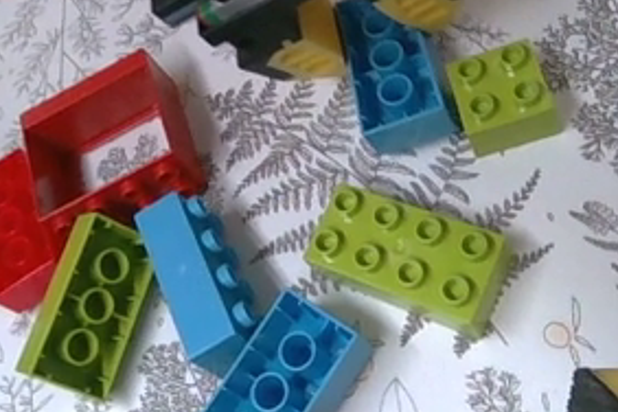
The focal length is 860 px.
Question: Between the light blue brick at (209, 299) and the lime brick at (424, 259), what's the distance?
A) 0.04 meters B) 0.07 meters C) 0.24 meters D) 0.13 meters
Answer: B

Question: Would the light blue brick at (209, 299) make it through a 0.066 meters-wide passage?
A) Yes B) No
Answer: A

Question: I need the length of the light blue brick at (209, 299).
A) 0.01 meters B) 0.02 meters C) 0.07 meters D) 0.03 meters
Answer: C

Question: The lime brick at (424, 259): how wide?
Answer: 0.03 meters

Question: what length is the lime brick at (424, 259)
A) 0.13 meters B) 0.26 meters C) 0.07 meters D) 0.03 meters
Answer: C

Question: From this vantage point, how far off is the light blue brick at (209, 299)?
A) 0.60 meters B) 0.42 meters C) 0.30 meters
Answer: C

